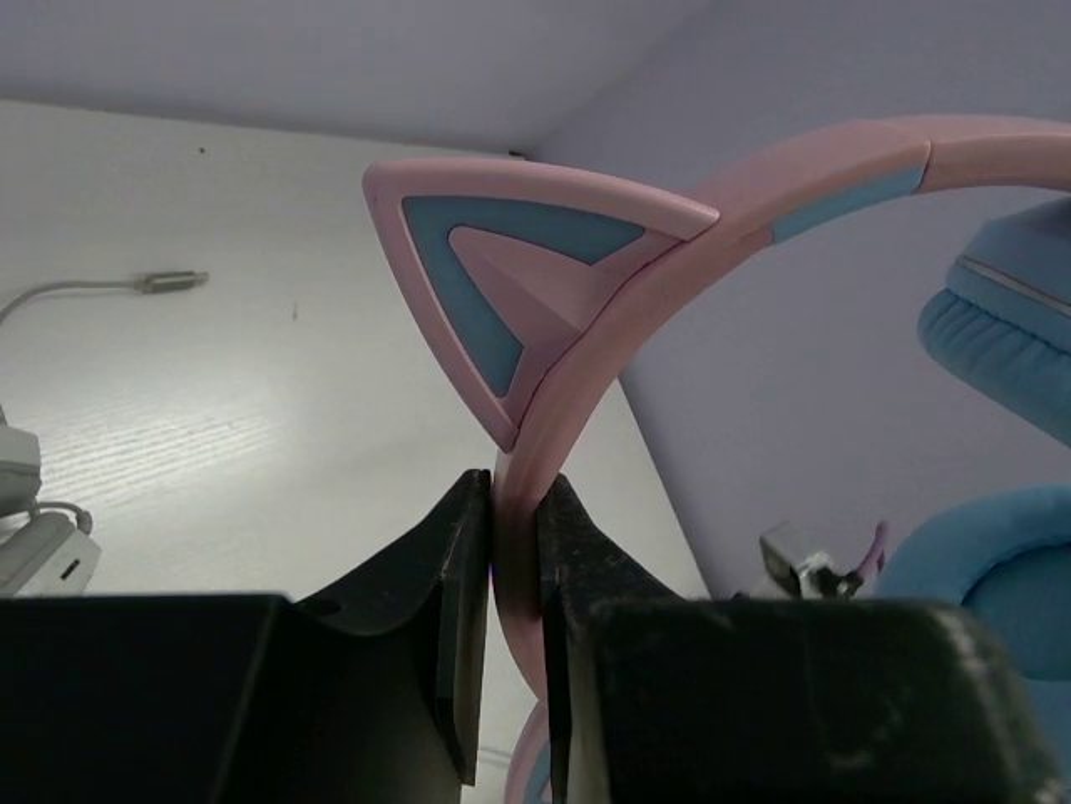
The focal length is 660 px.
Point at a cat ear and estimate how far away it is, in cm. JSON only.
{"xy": [507, 252], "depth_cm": 10.2}
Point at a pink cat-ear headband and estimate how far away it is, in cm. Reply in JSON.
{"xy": [538, 272], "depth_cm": 10.3}
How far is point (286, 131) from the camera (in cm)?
64.6
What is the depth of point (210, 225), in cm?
55.6
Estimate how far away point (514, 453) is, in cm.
11.7
